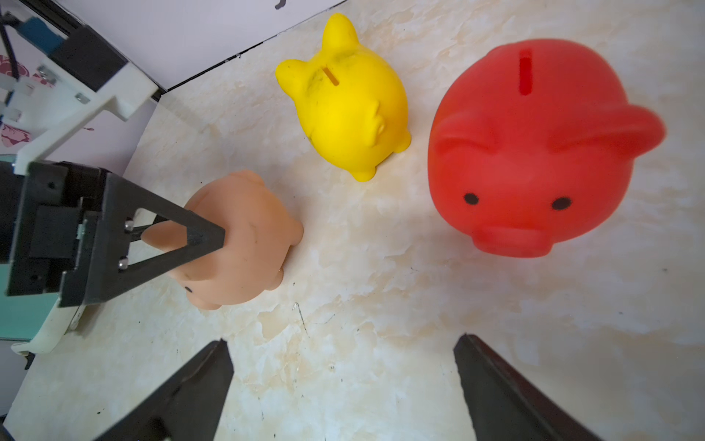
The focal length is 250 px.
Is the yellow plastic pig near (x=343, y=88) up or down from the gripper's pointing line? Up.
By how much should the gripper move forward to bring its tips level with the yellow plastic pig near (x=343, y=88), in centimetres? Around 15.6 cm.
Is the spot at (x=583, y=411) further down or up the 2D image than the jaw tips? Down.
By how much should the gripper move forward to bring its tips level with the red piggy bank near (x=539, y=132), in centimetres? Around 5.5 cm.
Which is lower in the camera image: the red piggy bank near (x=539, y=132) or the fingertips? The fingertips.
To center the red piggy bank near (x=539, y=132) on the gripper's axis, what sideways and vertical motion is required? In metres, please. Right by 0.089 m, up by 0.068 m.
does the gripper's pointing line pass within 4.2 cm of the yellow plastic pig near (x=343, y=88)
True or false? False.
